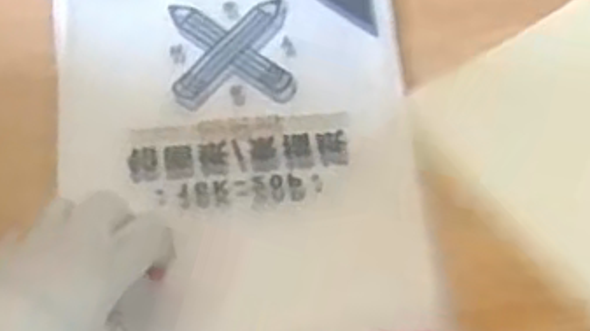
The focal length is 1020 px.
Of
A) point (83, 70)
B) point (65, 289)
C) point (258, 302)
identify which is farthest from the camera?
point (83, 70)

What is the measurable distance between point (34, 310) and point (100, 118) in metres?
0.168

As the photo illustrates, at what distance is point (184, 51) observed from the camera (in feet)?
2.042

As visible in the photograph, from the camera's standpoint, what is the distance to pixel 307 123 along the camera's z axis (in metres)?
0.597

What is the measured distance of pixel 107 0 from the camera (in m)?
0.639

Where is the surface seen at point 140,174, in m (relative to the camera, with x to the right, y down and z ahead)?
(-0.087, 0.005, 0.584)

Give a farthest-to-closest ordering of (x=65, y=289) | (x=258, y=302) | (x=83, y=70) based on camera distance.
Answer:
1. (x=83, y=70)
2. (x=258, y=302)
3. (x=65, y=289)

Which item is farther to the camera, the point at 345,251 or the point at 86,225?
the point at 345,251

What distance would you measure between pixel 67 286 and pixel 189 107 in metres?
0.167

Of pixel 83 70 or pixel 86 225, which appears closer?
pixel 86 225

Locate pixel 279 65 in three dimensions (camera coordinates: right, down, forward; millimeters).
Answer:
(-9, -60, 616)

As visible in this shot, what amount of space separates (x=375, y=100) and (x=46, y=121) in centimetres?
19.2

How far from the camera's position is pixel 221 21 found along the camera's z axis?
2.077 ft

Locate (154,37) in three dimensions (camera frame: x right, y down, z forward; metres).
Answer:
(-0.085, -0.078, 0.627)

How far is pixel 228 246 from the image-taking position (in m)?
0.558

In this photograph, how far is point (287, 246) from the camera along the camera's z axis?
55.9 cm

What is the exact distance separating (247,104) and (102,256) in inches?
6.22

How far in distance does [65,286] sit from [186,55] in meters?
0.200

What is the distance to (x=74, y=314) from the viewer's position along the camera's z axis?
46.3 centimetres

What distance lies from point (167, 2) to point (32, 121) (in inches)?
4.38

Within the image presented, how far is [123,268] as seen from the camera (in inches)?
19.23

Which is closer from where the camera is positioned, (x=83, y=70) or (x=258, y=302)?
(x=258, y=302)

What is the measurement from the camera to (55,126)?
1.961ft
